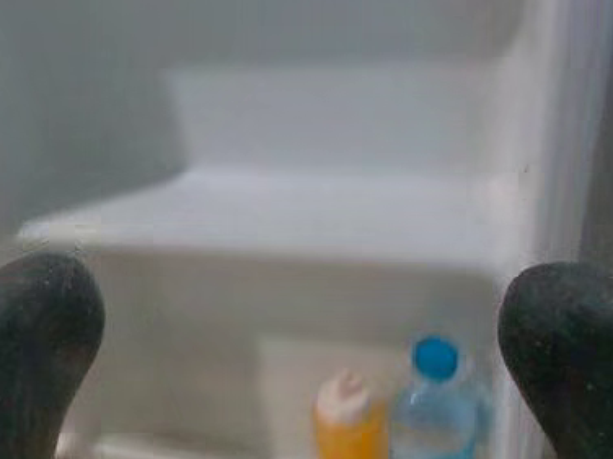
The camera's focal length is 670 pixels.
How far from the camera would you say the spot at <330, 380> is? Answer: ~480 mm
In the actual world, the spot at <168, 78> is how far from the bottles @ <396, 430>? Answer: ~281 mm
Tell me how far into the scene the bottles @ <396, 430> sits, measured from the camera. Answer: ~463 mm
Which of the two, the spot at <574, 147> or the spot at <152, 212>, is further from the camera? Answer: The spot at <152, 212>
